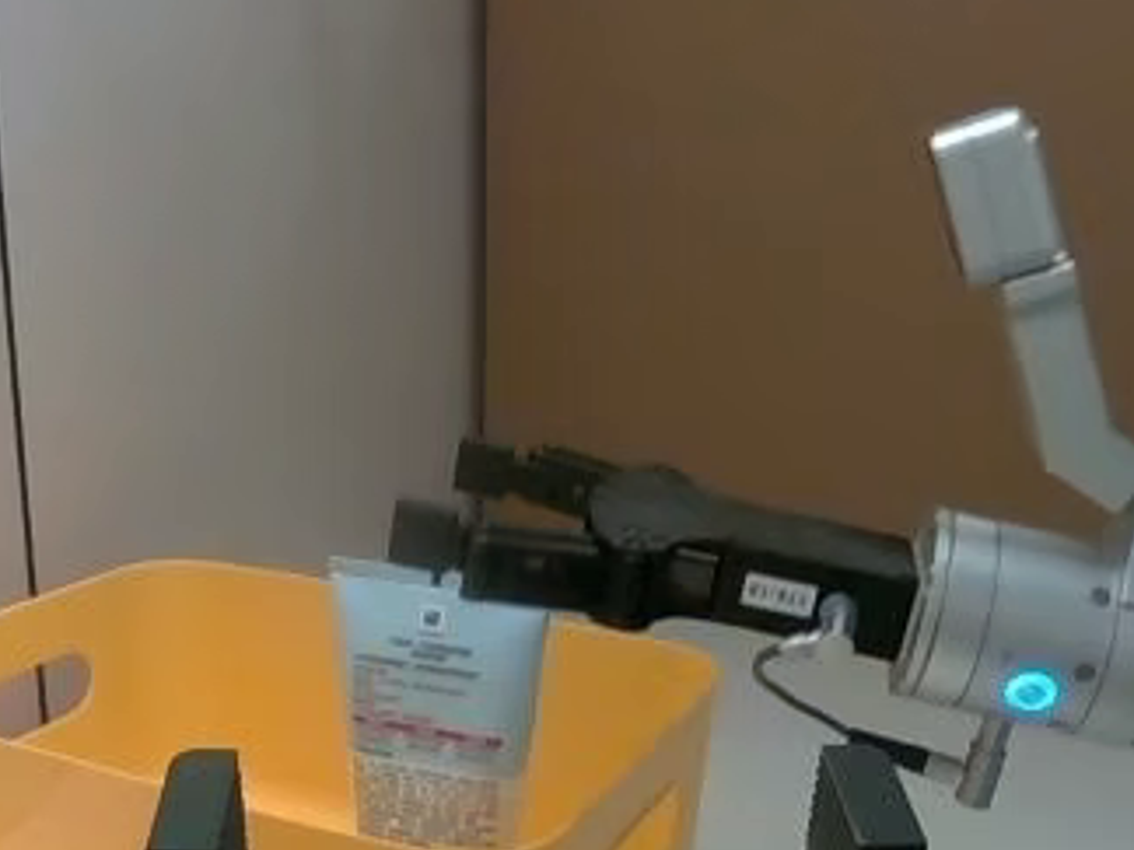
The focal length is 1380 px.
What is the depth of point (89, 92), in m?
0.62
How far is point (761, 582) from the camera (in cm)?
39.3
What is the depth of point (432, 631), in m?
0.45
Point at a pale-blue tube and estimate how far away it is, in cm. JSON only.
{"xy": [439, 708], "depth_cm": 45.0}
